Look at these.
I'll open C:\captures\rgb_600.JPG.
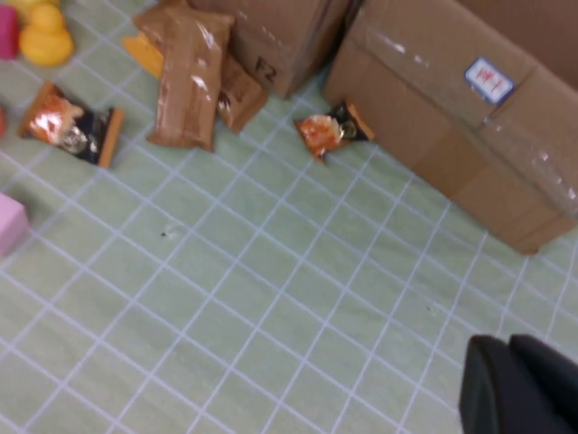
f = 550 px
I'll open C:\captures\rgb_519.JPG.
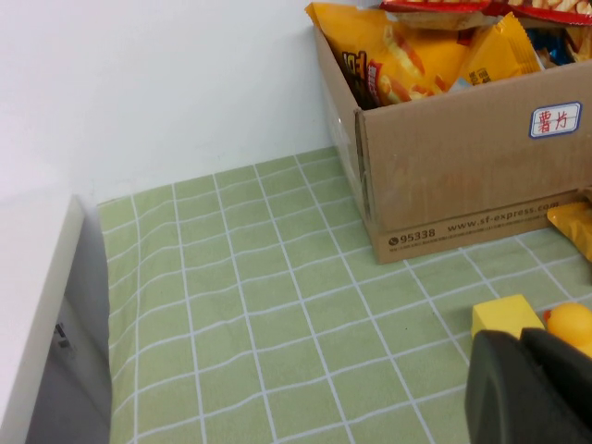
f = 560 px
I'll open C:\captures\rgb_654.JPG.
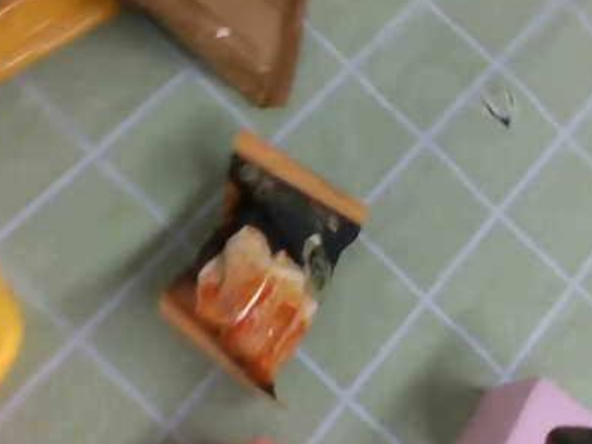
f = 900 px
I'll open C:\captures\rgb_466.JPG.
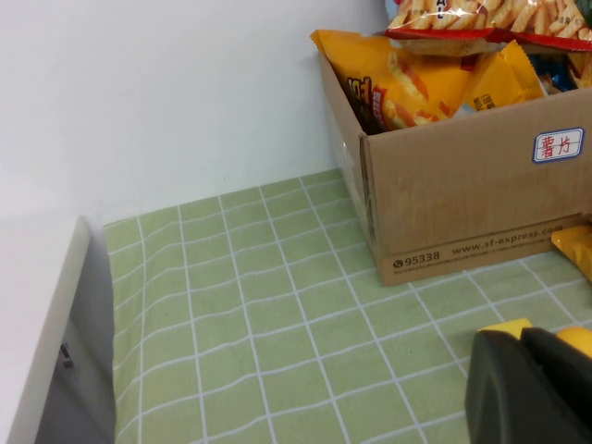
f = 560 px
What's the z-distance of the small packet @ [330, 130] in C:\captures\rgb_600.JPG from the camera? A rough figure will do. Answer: 56 centimeters.
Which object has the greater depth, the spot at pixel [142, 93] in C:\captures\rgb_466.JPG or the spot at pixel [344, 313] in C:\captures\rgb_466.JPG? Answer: The spot at pixel [142, 93] in C:\captures\rgb_466.JPG.
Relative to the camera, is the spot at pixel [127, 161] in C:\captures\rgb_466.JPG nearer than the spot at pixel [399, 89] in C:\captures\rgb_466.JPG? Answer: No.
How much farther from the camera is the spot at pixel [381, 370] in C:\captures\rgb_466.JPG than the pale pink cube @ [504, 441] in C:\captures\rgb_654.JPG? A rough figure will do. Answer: 14 centimeters.
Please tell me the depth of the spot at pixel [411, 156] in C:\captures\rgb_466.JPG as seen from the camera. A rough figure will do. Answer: 42 centimeters.
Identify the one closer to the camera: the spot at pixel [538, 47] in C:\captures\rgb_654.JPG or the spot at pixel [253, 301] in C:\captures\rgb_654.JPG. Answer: The spot at pixel [253, 301] in C:\captures\rgb_654.JPG.
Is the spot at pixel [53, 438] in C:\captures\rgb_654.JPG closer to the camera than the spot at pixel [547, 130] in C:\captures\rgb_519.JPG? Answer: Yes.
